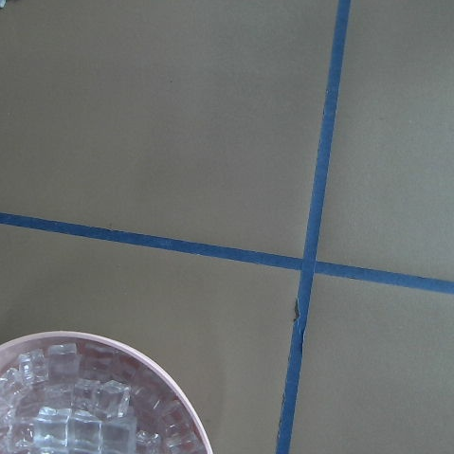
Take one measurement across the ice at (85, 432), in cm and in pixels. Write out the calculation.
Physical size: about 2.3 cm
Edge pixels: (69, 432), (100, 432)
Size in the image = 100 - 69 = 31 px
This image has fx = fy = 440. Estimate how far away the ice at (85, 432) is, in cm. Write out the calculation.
Distance = focal length * physical size / size in the image = 440 * 2.3 / 31 = 32.6 cm
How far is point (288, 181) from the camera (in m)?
0.378
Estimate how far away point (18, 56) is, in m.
0.420
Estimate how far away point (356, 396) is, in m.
0.355
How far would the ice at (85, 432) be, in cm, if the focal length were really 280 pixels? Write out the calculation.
Distance = focal length * physical size / size in the image = 280 * 2.3 / 31 = 20.8 cm
